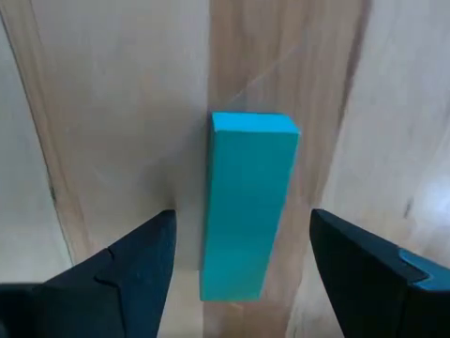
Q: lateral offset of the smooth tan plank at (x=421, y=174) from the end effector's fingertips. [cm] Just the number. Use signs: + is right.
6.8
Estimate the distance between the camera and the green block at (x=254, y=139). [cm] Just the number.
8.5
How far does the camera sit from the smooth tan plank at (x=421, y=174)? [cm] Just the number.
11.7
Up or down from the gripper's aim in the wrist cam: how far to the green block at (x=254, y=139)? [cm] Just the number. Count down as positive.
-3.4
